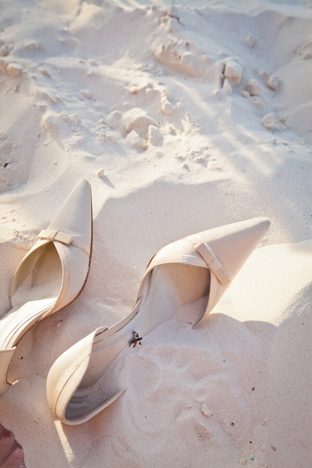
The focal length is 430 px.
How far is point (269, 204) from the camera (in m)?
0.46
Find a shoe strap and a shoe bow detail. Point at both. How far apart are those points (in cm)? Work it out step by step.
Shoe strap: pixel (210, 259), depth ≈ 37.6 cm
Shoe bow detail: pixel (64, 239), depth ≈ 39.2 cm
Gap across the image ≈ 13.2 cm
Depth gap = 39.2 - 37.6 = 1.6 cm
Total distance = sqrt(gap across the image^2 + depth gap^2) = sqrt(13.2^2 + 1.6^2) = 13.3 cm
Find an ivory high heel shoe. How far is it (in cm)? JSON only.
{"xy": [153, 309], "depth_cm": 38.9}
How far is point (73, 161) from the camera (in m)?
0.47
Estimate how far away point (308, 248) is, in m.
0.42
